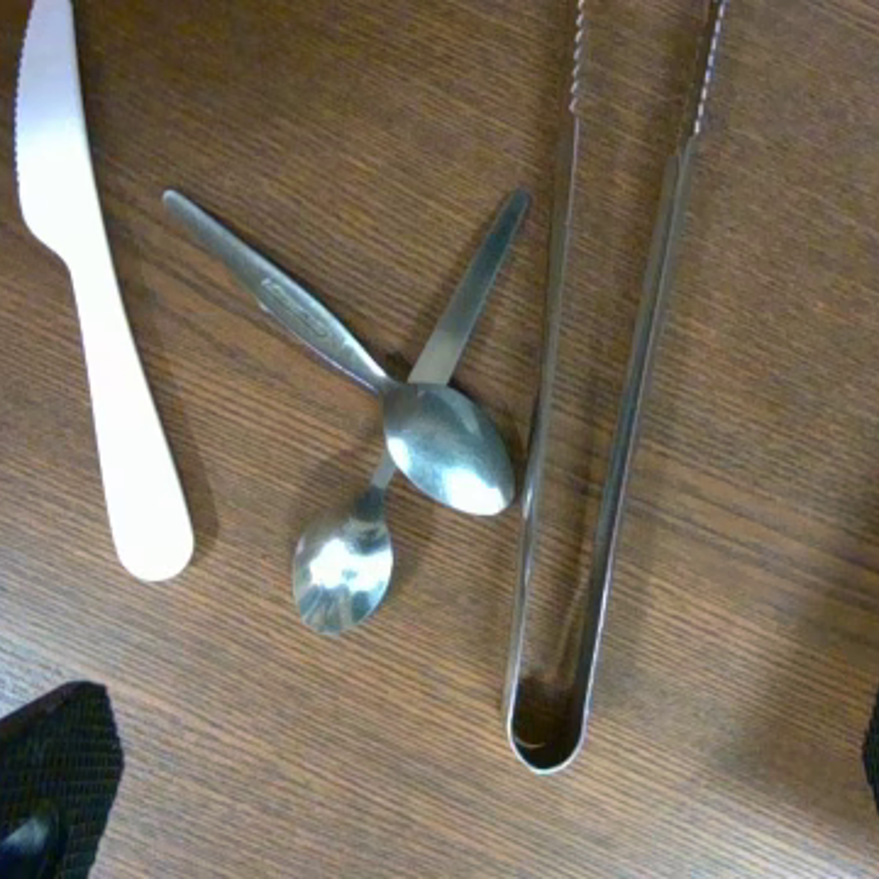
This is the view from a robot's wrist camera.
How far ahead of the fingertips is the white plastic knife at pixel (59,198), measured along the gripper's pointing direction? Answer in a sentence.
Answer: Projected onto the approach axis, the distance from the fingertips to the white plastic knife at pixel (59,198) comes to 16.3 cm.
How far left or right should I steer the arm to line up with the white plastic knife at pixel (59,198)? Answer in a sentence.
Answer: The left/right gap between the gripper fingers and the white plastic knife at pixel (59,198) measures 12.5 cm to the left.
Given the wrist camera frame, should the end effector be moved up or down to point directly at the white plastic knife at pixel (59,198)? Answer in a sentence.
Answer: In image space, the end effector points at the white plastic knife at pixel (59,198) after moving up.
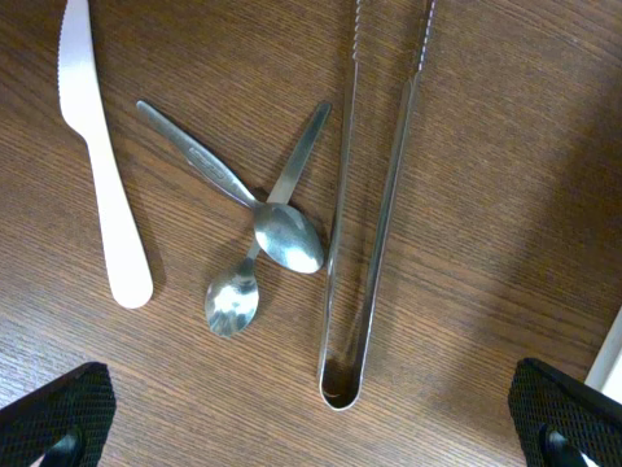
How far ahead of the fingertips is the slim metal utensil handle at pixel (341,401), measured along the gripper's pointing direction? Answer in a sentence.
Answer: Projected onto the approach axis, the distance from the fingertips to the slim metal utensil handle at pixel (341,401) comes to 9.5 cm.
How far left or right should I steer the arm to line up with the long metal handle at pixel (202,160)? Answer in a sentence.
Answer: The left/right gap between the gripper fingers and the long metal handle at pixel (202,160) measures 6.0 cm to the left.
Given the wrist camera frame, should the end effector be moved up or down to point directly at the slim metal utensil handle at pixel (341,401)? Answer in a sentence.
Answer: In image space, the end effector points at the slim metal utensil handle at pixel (341,401) after moving down.
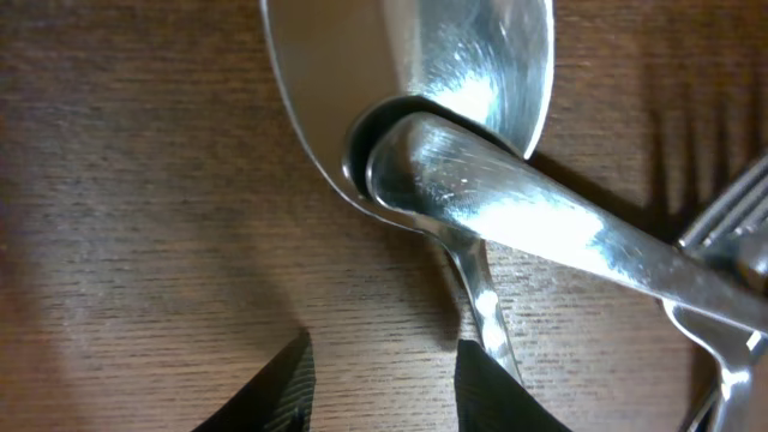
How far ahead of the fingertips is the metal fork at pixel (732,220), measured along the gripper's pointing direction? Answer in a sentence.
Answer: Projected onto the approach axis, the distance from the fingertips to the metal fork at pixel (732,220) comes to 0.7 cm.
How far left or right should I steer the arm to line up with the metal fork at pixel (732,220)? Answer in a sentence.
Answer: The left/right gap between the gripper fingers and the metal fork at pixel (732,220) measures 7.9 cm to the right.
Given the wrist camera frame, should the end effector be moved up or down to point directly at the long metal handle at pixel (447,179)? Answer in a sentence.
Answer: In image space, the end effector points at the long metal handle at pixel (447,179) after moving up.
